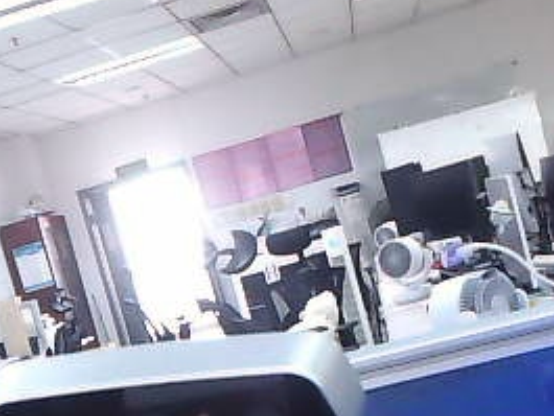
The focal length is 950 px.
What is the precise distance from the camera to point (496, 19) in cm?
651.6

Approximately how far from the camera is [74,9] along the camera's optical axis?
4.666 m

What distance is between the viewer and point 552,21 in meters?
6.492

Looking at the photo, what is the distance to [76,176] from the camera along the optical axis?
6515mm

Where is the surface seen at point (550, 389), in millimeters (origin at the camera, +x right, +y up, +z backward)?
(145, -97, -508)

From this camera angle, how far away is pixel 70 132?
654.1cm

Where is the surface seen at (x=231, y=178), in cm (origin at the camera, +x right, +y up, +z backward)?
(-30.2, 19.1, -626.3)

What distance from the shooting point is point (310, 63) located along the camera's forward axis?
6535 mm

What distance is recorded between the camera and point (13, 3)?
439.7cm

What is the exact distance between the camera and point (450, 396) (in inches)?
20.21

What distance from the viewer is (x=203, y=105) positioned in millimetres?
6512
